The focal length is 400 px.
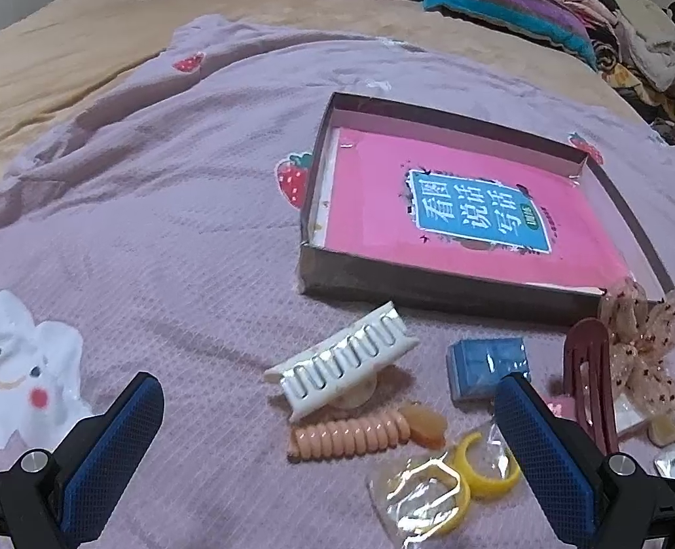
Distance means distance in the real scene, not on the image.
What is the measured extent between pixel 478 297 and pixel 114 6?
4.034 feet

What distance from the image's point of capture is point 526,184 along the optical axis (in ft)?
1.241

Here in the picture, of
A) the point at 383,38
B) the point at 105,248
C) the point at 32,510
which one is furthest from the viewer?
the point at 383,38

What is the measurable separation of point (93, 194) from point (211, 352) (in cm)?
18.9

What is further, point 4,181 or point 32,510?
point 4,181

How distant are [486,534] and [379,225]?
22.0 centimetres

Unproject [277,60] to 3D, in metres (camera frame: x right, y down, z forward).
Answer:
(-0.080, -0.290, 0.490)

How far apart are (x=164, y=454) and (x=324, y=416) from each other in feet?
0.275

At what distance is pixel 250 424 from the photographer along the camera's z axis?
7.49 inches

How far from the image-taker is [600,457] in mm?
68

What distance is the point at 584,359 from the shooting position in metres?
0.199

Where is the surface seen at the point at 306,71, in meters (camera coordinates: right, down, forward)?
(-0.039, -0.260, 0.470)

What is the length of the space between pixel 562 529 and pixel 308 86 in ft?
1.547

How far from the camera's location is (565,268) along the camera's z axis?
297 mm

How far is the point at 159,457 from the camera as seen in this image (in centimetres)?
17.0

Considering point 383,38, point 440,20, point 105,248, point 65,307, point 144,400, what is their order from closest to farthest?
point 144,400, point 65,307, point 105,248, point 383,38, point 440,20

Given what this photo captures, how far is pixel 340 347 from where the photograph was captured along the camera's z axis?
19.3 centimetres

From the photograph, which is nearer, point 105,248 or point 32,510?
point 32,510

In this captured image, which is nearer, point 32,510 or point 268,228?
point 32,510

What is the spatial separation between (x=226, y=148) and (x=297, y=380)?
235 millimetres

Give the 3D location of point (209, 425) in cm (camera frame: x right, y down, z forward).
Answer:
(-6.3, 7.6, 18.5)

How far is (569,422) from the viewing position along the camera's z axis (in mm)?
82

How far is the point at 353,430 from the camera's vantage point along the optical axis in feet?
0.615
